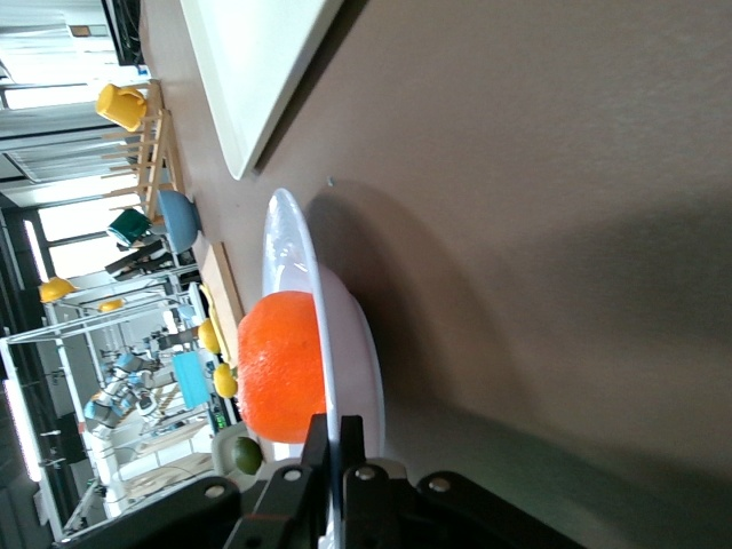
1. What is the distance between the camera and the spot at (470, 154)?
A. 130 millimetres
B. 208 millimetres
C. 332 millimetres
A.
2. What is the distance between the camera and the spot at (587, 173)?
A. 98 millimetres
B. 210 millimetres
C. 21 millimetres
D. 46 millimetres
A.
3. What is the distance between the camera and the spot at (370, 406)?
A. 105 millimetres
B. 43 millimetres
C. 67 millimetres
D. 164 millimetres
D.
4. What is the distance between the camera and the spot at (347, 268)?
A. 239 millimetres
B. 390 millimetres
A.
